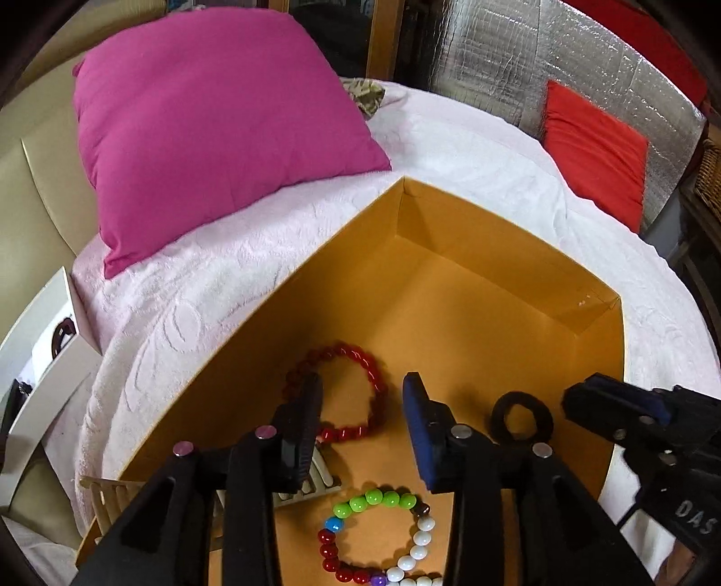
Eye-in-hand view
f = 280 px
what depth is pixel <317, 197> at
About 11 in from the camera.
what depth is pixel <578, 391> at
About 4 in from the camera.
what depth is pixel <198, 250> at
About 9 in from the camera.
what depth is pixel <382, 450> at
About 6 in from the camera.
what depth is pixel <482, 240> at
About 8 in from the camera.
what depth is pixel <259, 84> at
About 8 in from the camera.
